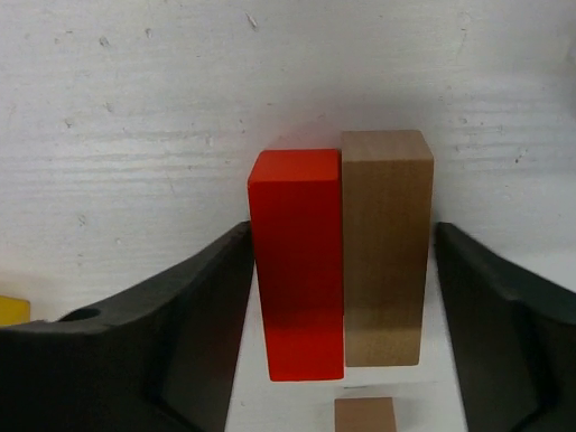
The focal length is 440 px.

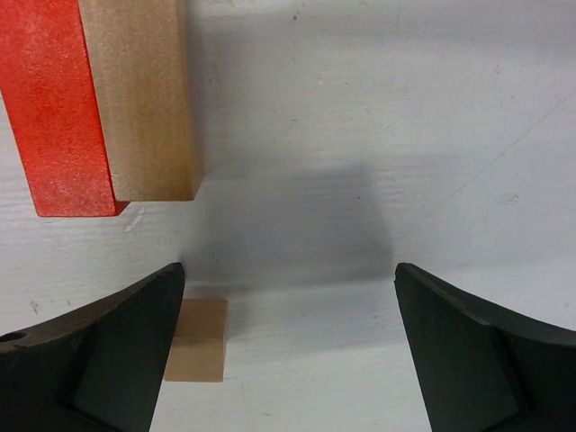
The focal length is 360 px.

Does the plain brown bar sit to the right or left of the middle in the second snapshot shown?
left

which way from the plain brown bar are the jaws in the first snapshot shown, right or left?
left

